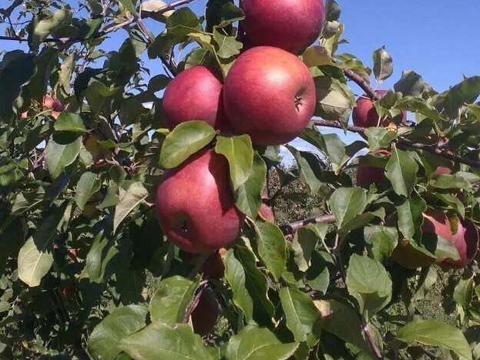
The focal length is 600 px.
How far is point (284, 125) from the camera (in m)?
0.48
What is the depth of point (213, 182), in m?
0.48
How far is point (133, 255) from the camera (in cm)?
59.2
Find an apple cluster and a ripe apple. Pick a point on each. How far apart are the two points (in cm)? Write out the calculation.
Apple cluster: pixel (240, 107), depth ≈ 47.5 cm
Ripe apple: pixel (198, 204), depth ≈ 46.8 cm
Gap in the image plane ≈ 8.2 cm
Depth gap = 47.5 - 46.8 = 0.7 cm
Distance = sqrt(gap in the image plane^2 + depth gap^2) = sqrt(8.2^2 + 0.7^2) = 8.2 cm
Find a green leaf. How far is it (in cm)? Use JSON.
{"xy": [171, 350], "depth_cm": 42.5}
